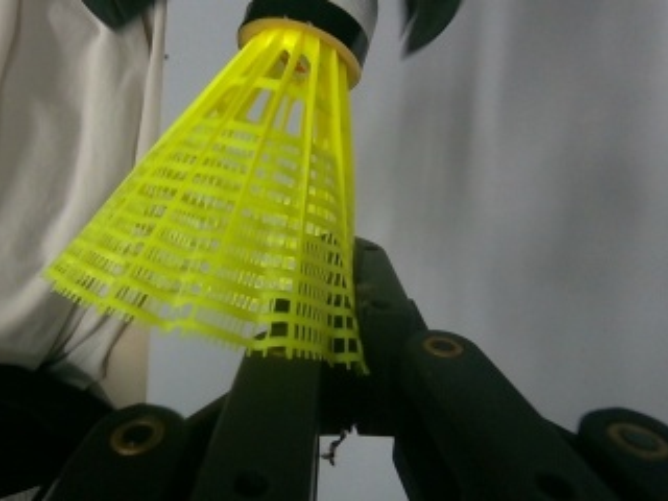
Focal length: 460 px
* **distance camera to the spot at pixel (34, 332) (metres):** 0.259
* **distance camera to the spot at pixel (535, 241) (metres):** 0.186
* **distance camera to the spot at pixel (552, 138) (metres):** 0.184
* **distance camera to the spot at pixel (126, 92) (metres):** 0.237
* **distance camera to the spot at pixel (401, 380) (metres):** 0.073
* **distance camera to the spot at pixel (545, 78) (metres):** 0.183
